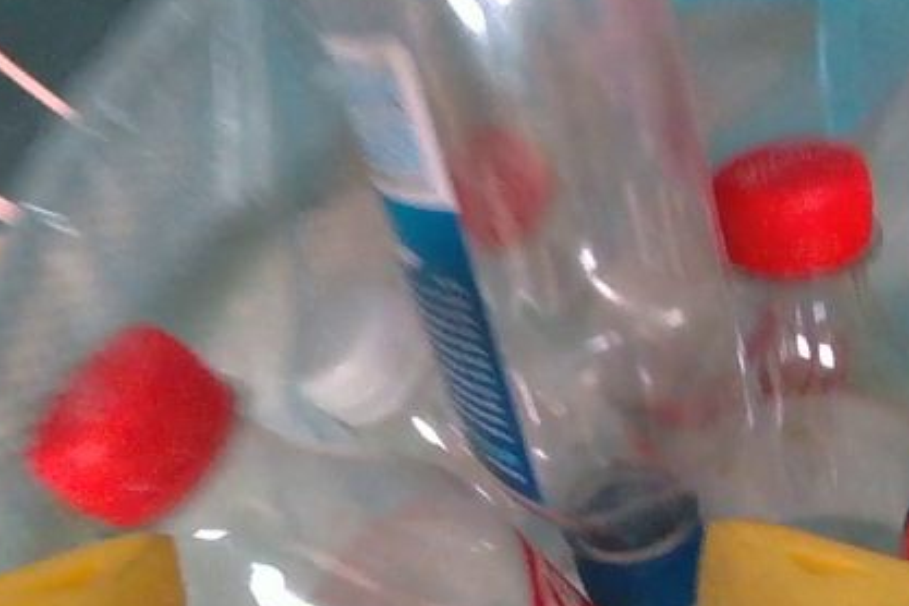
Q1. To correct an aim that landed on the red-capped bottle @ x=798, y=192 when the red cap @ x=136, y=430 was the target, which way in the image should it move, left or right?
A. left
B. right
A1. A.

Q2. Suppose the red cap @ x=136, y=430 stays put and the red-capped bottle @ x=798, y=192 is blown away from it. Would the red-capped bottle @ x=798, y=192 drift to the right in the photo?
A. yes
B. no
A2. A.

